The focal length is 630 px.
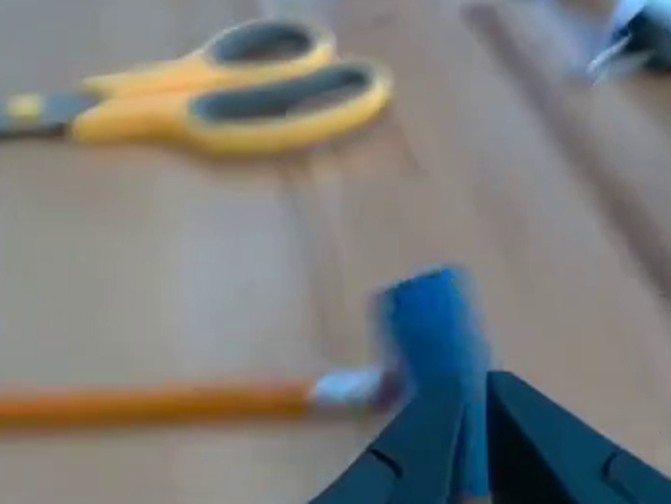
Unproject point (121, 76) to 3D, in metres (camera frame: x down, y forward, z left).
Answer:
(-0.058, 0.226, 0.070)

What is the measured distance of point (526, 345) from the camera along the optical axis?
0.524 feet

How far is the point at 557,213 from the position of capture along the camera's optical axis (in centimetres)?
19.5

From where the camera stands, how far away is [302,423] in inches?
5.73

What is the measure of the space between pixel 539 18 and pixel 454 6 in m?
0.039

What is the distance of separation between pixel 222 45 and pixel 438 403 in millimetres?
194

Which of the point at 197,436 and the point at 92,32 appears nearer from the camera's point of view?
the point at 197,436

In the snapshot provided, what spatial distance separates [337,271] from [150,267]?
50mm

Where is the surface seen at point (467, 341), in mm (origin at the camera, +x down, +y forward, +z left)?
(17, 115, -25)

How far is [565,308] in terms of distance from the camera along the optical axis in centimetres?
16.8

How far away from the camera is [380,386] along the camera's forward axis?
0.148 meters

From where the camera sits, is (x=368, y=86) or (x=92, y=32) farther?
(x=92, y=32)

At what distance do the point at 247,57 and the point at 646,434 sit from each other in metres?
0.193

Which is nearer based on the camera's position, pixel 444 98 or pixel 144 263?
pixel 144 263

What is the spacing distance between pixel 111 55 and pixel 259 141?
0.085 meters

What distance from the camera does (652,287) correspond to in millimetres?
173

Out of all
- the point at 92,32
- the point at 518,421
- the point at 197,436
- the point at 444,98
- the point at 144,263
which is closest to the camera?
the point at 518,421

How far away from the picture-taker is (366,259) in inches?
7.12

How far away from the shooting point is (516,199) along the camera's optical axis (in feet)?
0.653

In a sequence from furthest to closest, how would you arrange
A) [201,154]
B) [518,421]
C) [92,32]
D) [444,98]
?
[92,32] → [444,98] → [201,154] → [518,421]

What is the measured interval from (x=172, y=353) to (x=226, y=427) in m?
0.025

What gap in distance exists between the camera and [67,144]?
0.215 meters

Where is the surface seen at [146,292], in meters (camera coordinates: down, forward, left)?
(0.011, 0.173, 0.048)
